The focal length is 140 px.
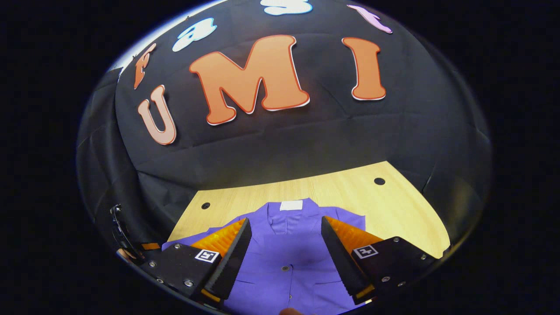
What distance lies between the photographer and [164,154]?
0.528 metres

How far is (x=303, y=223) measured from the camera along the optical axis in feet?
1.407

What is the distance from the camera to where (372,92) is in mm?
359

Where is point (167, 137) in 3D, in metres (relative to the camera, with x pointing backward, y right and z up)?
(-0.465, -0.502, 0.121)

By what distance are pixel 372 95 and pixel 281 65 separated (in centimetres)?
33.1

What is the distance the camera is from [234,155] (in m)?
0.553

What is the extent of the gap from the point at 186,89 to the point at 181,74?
0.259 feet

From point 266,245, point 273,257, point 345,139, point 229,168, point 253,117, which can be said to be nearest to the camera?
point 273,257

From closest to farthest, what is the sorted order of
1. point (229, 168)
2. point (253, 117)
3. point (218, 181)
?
point (253, 117) < point (229, 168) < point (218, 181)

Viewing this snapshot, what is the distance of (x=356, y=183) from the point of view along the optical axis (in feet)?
1.824

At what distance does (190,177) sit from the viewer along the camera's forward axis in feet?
2.109

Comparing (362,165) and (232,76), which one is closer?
(232,76)

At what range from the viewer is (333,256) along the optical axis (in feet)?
0.297

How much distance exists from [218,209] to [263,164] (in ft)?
1.066

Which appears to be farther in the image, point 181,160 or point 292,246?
point 181,160

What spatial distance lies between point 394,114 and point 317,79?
37.5cm

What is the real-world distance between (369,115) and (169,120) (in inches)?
30.92

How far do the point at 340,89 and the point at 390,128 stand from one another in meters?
0.319

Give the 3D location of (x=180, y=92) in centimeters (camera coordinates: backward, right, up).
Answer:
(-34.2, -35.6, 27.9)

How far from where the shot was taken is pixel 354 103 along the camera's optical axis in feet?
1.314

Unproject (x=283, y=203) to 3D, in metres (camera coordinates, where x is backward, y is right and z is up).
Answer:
(-0.539, 0.012, -0.188)

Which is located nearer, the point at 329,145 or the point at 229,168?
the point at 329,145

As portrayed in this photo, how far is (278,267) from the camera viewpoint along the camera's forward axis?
27.7 centimetres
